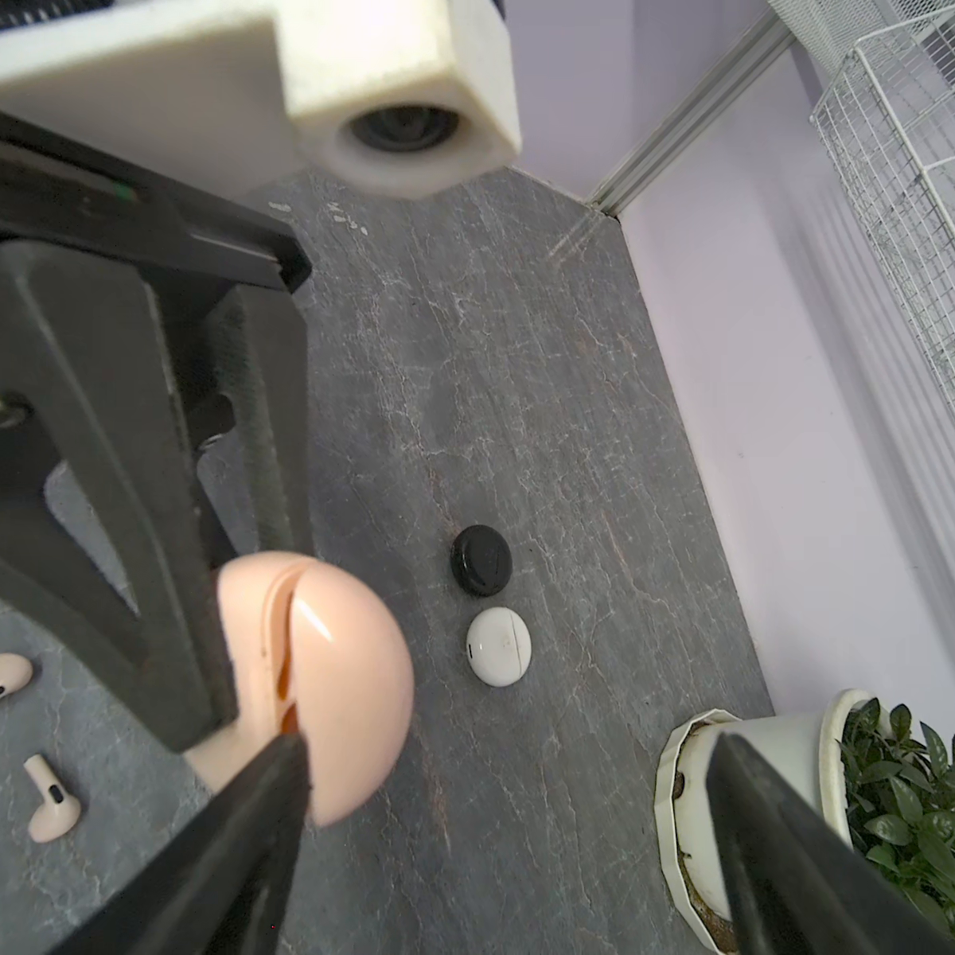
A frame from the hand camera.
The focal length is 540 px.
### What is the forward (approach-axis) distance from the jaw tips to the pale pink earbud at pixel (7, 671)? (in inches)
4.1 in.

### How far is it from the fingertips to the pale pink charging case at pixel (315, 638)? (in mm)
40 mm.

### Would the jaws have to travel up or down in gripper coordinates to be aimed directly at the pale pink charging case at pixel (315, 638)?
Up.

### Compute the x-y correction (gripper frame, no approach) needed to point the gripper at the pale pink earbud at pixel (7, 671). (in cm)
21.5 cm left / 8.9 cm down.

